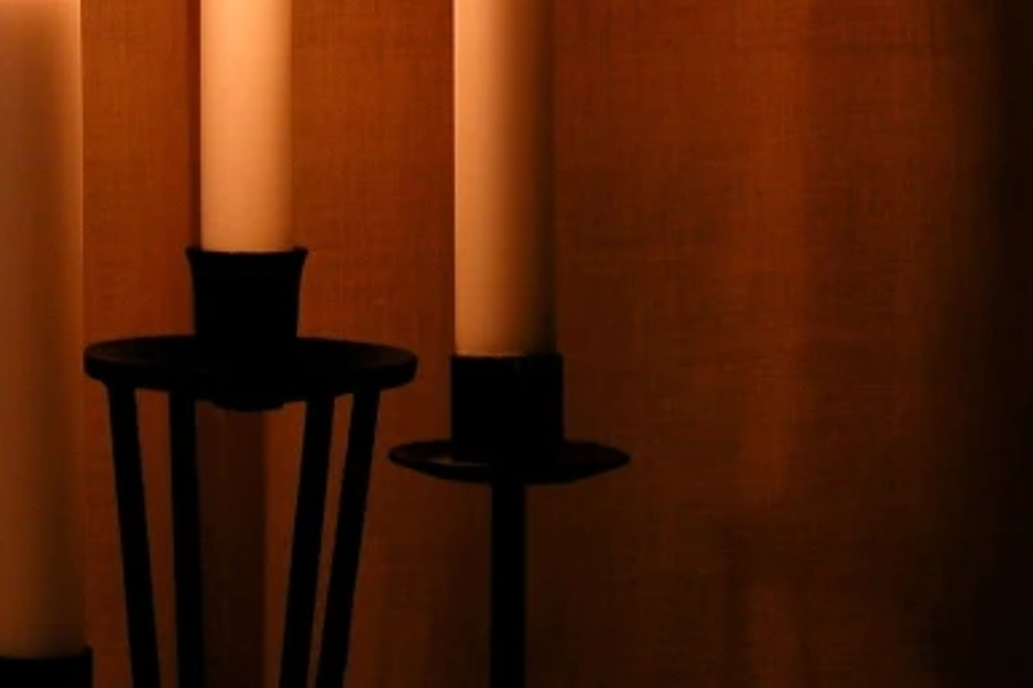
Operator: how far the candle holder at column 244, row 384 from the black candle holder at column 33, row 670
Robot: 80 mm
